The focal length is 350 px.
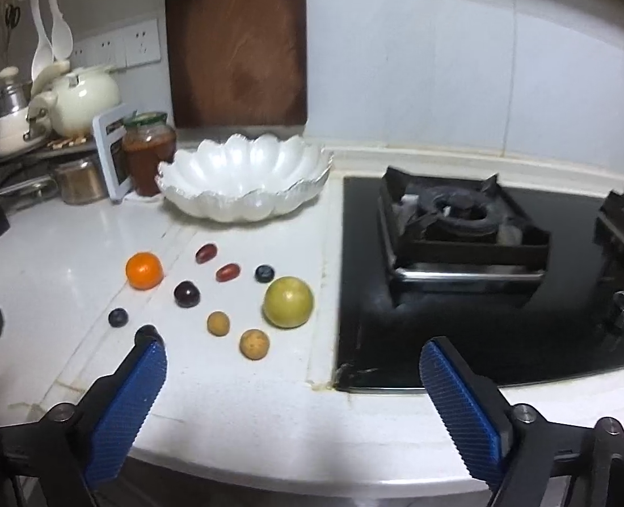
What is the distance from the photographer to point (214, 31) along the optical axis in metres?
0.526

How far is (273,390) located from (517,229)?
0.345 m

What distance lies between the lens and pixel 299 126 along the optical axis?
25.59 inches

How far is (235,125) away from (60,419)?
0.640 m

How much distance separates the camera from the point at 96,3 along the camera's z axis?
500 mm

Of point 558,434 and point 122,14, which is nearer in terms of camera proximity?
point 558,434

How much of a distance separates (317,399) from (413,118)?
55.1cm

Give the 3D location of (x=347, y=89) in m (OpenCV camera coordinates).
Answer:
(0.069, -0.305, 0.601)

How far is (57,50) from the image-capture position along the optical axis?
18.71 inches

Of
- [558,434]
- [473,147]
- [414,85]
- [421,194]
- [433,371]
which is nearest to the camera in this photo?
[558,434]

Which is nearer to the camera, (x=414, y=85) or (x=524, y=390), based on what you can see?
(x=524, y=390)

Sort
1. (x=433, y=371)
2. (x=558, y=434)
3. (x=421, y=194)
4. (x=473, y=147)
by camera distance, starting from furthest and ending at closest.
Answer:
(x=473, y=147) → (x=421, y=194) → (x=433, y=371) → (x=558, y=434)

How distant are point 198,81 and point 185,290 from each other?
442 mm

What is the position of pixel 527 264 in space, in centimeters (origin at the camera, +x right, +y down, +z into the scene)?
(26.1, 1.6, 36.5)

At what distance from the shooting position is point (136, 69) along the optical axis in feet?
1.950

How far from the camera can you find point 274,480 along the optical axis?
0.211 meters

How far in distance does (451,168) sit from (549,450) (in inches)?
26.50

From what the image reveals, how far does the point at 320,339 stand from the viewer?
321mm

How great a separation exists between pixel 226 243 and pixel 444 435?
1.154 feet

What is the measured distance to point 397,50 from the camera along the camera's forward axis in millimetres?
549

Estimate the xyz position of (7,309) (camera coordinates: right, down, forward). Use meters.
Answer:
(-0.400, 0.081, 0.328)

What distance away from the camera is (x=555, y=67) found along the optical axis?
51.0 centimetres

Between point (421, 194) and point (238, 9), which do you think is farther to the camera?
point (238, 9)
